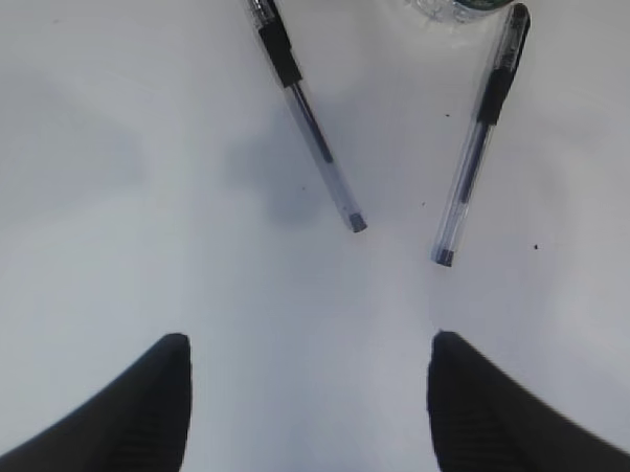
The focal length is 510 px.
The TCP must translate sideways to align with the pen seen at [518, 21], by 11.7 cm to the right.
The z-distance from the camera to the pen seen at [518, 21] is 29.0 cm.
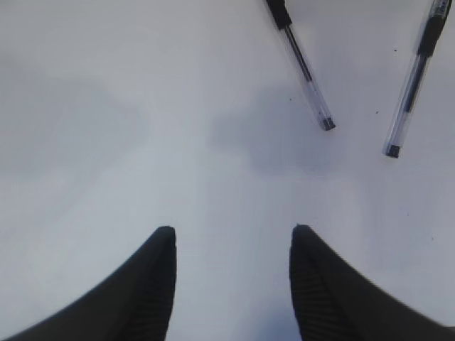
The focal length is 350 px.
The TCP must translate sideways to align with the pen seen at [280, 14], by 3.5 cm to the right.
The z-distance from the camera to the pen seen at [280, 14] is 25.9 cm.
